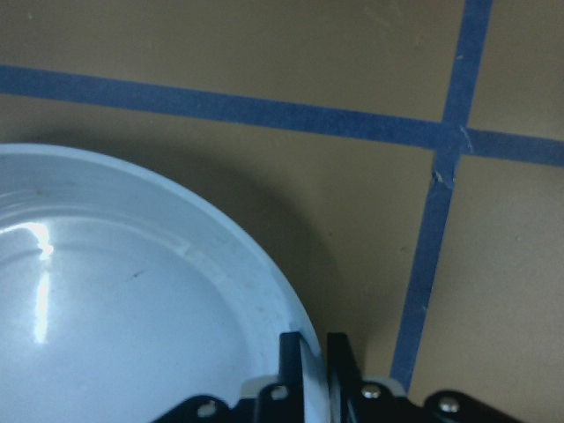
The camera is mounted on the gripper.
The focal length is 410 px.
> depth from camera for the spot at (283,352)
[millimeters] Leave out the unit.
140
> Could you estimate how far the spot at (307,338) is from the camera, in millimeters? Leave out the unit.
152
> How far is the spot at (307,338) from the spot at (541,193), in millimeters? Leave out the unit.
106
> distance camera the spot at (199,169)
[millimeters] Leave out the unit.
153
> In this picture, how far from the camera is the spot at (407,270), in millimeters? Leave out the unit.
163
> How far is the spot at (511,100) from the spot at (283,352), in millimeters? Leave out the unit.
122
